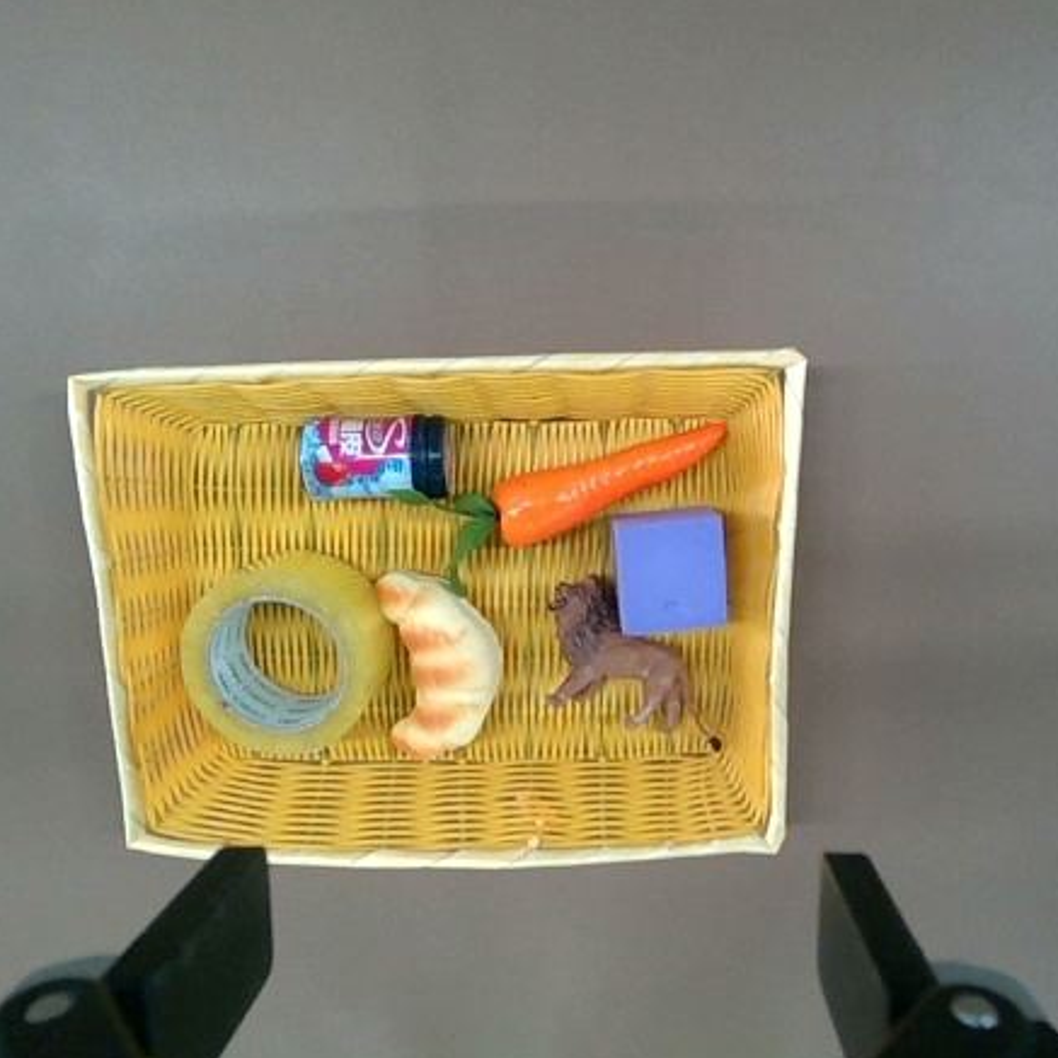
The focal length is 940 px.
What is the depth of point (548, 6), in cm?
52.1
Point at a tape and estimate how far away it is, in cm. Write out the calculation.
Position in the image: (267, 717)
Edges: (194, 699), (382, 614)
Size in pixels = sqrt((382 - 194)^2 + (699 - 614)^2) = 206 px
Real size: about 11.8 cm
Distance from the camera = focal length * real size / size in pixels = 940 * 11.8 / 206 = 53.8 cm
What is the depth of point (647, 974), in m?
0.626
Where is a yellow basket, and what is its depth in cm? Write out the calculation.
Position in the image: (187, 451)
Edges: (103, 623), (788, 603)
Size in pixels = sqrt((788 - 103)^2 + (623 - 603)^2) = 685 px
Real size: about 38.2 cm
Distance from the camera = focal length * real size / size in pixels = 940 * 38.2 / 685 = 52.4 cm
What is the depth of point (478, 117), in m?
0.531
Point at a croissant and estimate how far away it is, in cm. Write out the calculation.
Position in the image: (456, 652)
Edges: (434, 580), (453, 746)
Size in pixels = sqrt((453 - 434)^2 + (746 - 580)^2) = 167 px
Real size: about 9.9 cm
Distance from the camera = focal length * real size / size in pixels = 940 * 9.9 / 167 = 55.7 cm
